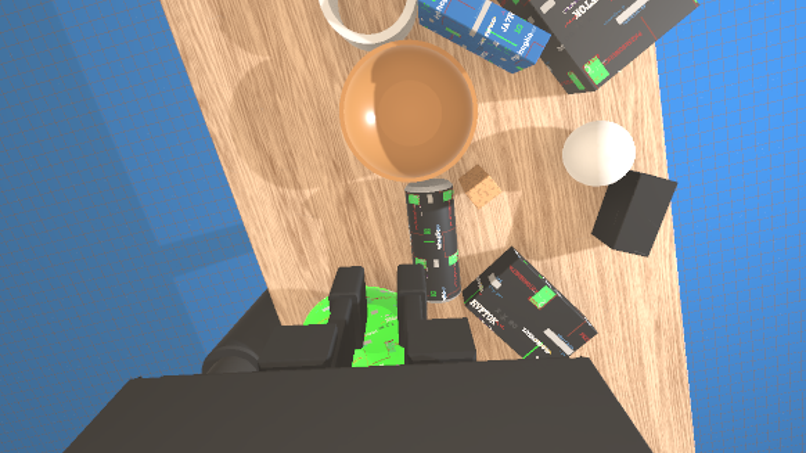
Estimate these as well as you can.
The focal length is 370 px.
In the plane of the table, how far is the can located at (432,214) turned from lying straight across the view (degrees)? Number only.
84

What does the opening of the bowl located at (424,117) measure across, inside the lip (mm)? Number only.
127

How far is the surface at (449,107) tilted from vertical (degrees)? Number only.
52

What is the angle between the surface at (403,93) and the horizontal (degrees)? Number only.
0

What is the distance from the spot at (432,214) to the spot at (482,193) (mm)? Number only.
60

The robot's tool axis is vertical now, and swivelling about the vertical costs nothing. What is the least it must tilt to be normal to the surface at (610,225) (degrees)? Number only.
90

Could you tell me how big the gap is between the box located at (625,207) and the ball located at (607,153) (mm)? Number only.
7

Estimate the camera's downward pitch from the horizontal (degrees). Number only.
72

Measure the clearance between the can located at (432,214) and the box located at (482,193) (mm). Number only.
8

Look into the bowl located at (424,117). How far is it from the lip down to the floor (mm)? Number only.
48

